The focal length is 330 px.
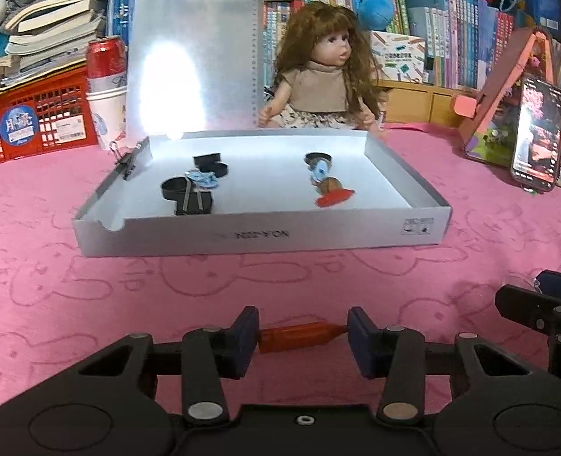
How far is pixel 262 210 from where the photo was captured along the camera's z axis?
30.5cm

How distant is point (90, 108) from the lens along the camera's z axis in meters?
0.448

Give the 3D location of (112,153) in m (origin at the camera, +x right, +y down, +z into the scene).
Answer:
(-0.268, -0.118, 0.471)

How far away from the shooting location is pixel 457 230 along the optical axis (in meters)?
0.286

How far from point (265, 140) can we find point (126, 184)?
188mm

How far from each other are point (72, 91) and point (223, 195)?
0.405m

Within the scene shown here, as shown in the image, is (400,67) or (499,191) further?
(400,67)

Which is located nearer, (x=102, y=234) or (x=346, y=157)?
(x=102, y=234)

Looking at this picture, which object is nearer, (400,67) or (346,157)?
(346,157)

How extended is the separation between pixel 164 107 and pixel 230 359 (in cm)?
47.6

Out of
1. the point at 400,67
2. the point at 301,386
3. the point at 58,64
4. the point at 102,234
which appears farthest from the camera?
the point at 400,67

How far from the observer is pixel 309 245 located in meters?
0.248

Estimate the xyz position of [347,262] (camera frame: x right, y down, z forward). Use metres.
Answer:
(0.049, 0.025, 0.241)

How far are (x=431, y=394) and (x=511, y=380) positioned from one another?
101 mm

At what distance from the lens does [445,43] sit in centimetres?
54.8

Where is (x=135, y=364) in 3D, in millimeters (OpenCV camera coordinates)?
(-38, 35, 76)

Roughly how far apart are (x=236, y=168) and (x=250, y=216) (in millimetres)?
168

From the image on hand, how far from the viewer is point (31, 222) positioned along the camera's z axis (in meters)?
0.287

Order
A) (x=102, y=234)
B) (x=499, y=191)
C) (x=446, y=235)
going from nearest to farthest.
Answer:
(x=102, y=234) → (x=446, y=235) → (x=499, y=191)

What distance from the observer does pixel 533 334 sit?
17.0cm

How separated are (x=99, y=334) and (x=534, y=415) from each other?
0.696 feet

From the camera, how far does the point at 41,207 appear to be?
0.314m

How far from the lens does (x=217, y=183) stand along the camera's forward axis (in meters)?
0.342
